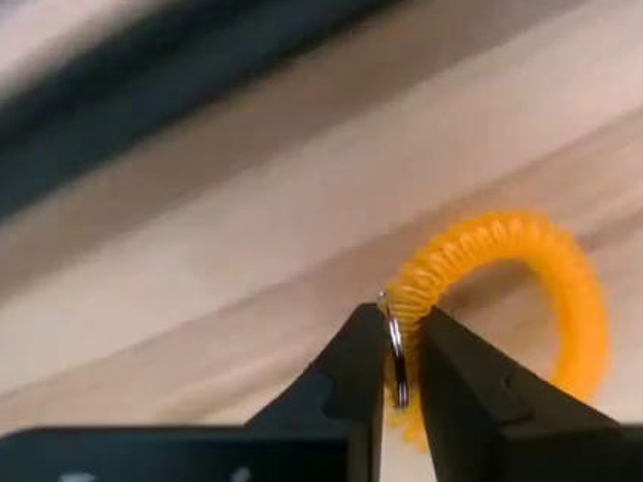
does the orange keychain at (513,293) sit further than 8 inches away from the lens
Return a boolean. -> False
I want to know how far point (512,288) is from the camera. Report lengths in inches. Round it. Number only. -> 5
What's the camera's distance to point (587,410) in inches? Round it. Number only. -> 2
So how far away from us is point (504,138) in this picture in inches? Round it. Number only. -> 4
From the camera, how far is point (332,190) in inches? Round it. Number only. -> 5
